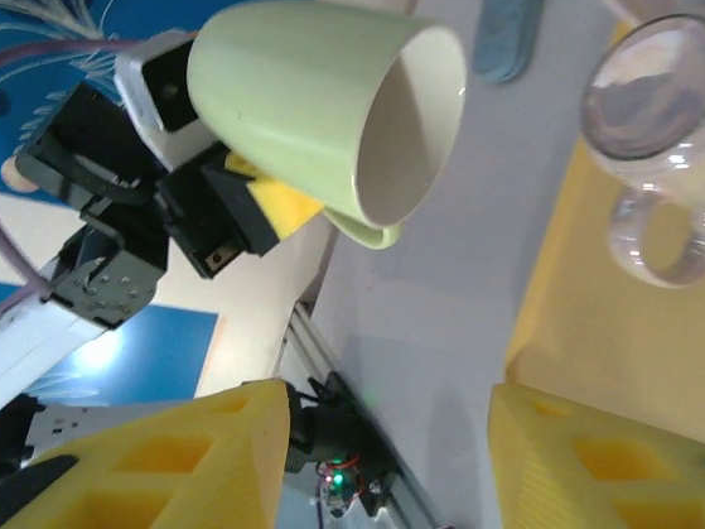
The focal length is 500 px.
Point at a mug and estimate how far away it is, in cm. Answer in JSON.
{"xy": [338, 99], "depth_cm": 16.9}
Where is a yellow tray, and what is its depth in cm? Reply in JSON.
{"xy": [689, 361], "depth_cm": 29.8}
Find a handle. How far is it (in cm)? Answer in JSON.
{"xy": [635, 203], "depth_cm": 24.7}
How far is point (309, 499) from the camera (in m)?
0.660
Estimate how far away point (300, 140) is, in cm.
18.6
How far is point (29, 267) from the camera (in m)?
0.368
